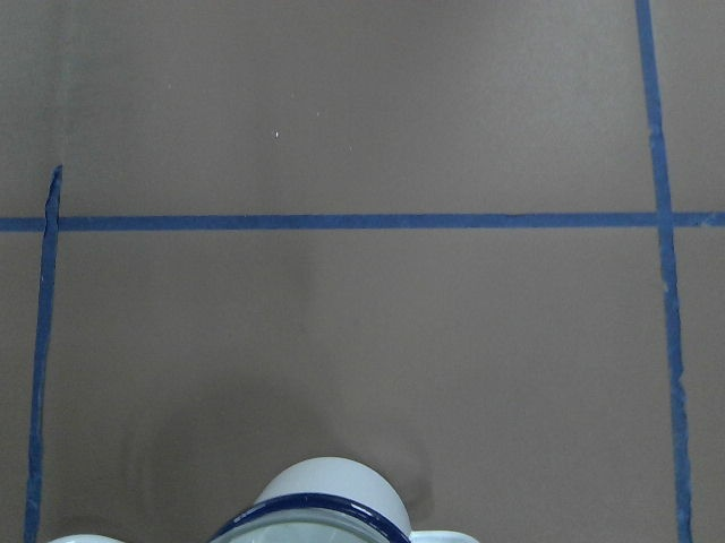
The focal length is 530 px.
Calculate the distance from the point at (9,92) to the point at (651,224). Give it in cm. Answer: 43.6 cm.
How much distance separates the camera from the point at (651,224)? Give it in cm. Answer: 33.4 cm.
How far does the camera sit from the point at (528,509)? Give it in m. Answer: 0.318 m.
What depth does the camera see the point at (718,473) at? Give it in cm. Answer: 31.6 cm.
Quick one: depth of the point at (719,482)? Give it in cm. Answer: 31.5 cm.
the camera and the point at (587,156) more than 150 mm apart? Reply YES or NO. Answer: YES.
